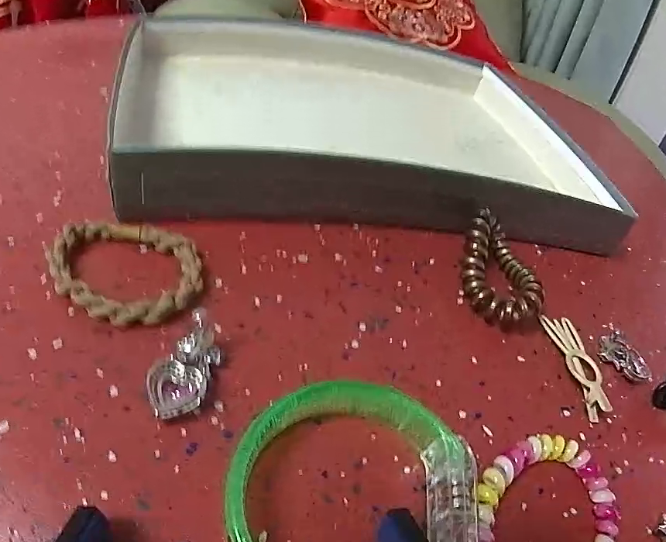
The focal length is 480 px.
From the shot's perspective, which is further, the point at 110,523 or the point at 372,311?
the point at 372,311

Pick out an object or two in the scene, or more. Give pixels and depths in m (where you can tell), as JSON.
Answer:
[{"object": "silver heart pendant", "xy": [180, 376], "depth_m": 0.135}, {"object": "empty grey tray", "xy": [315, 186], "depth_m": 0.196}, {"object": "braided tan bracelet", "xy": [121, 279]}, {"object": "green bangle", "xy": [276, 419]}]

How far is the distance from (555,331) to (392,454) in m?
0.111

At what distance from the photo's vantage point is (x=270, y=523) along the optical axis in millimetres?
116

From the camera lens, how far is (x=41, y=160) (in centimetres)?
21.0

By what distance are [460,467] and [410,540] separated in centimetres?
4.1

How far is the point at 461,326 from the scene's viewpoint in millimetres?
190

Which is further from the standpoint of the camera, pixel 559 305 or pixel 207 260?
pixel 559 305

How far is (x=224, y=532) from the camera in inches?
4.35

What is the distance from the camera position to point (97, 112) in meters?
0.252

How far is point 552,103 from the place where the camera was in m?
0.506

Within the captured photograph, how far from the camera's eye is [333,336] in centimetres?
16.8

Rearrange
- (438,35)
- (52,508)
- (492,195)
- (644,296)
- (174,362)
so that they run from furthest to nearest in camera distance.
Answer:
(438,35)
(644,296)
(492,195)
(174,362)
(52,508)

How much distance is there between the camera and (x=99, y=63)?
0.309 m

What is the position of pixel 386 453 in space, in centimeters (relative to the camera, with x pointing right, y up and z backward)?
(1.8, -5.6, -14.1)

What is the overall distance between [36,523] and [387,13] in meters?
0.868

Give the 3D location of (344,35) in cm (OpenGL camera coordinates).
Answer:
(1.7, 19.0, -35.2)

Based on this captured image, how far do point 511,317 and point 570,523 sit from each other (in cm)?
8.7
